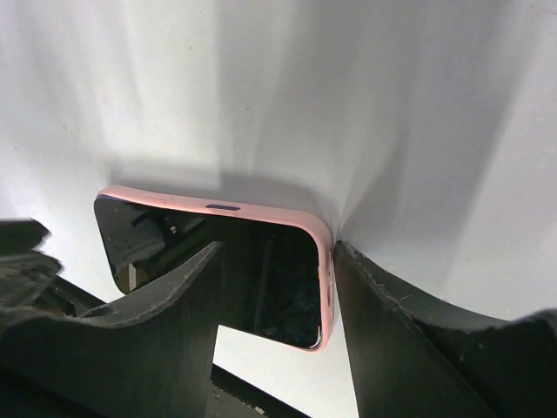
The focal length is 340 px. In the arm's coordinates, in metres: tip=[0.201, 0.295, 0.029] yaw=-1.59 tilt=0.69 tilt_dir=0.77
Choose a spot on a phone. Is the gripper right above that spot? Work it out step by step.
Phone: pixel (277, 296)
Where the gripper would land: (283, 246)
Offset right in the picture: about -0.004 m
Offset up in the picture: about -0.029 m
Picture right, in the arm's axes = (cos(yaw), sin(yaw)) = (cos(-1.59), sin(-1.59)) = (-0.019, -1.000)
Picture up, in the arm's axes = (-sin(yaw), cos(yaw)) = (1.000, -0.019)
Move = offset right * picture right + offset up * picture up = -0.004 * (-0.019, -1.000) + (-0.029) * (1.000, -0.019) = (-0.029, 0.005) m
New position = tip + move = (0.201, 0.295) + (-0.029, 0.005) = (0.172, 0.300) m
Length of the move = sqrt((-0.029)^2 + 0.005^2) = 0.029 m
Lined up (within 0.02 m)? 0.029 >= 0.02, so no
